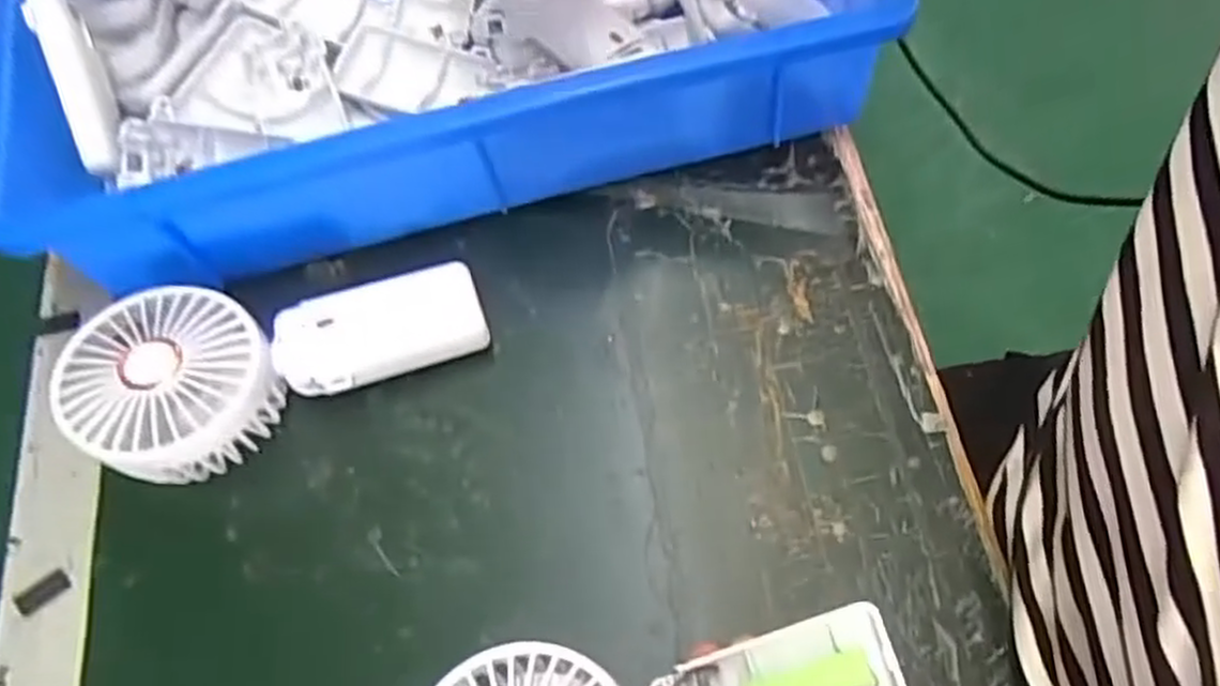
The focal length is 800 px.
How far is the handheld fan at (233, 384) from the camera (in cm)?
36.5
